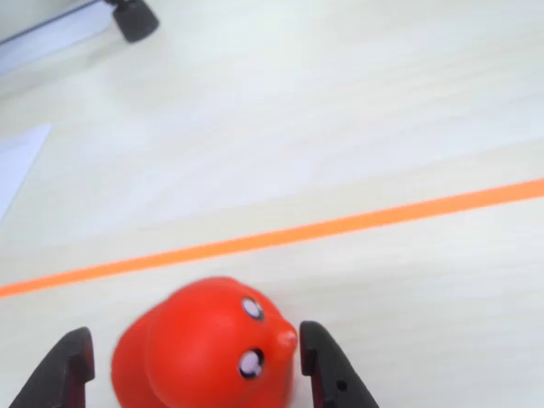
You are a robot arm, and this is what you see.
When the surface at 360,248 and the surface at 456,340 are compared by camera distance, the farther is the surface at 360,248.
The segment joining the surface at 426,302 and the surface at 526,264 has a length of 4 centimetres.
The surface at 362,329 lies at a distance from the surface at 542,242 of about 8 centimetres.
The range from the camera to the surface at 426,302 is 13 centimetres.
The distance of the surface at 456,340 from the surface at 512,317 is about 2 centimetres.
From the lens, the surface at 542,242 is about 13 centimetres away.
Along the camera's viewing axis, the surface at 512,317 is 12 centimetres out.
